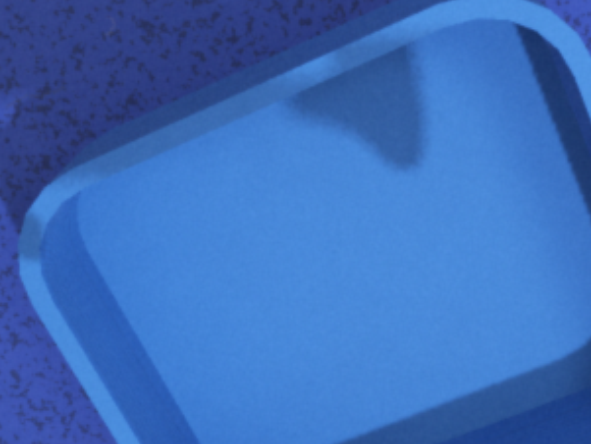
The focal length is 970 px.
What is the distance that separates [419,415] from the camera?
29.8 centimetres

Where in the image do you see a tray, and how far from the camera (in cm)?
(368, 285), 28.4 cm

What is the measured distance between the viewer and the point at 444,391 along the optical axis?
0.967 feet

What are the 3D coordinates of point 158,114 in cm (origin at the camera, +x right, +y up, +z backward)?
(-3.7, 2.9, -26.1)

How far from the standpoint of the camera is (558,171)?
0.879 ft

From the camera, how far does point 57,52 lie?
0.270 meters

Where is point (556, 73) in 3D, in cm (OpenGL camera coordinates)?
(7.1, 4.0, -25.8)

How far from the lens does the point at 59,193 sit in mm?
245

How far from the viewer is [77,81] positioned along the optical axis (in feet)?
0.894

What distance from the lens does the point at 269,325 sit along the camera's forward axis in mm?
291

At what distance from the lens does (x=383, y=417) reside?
11.79 inches
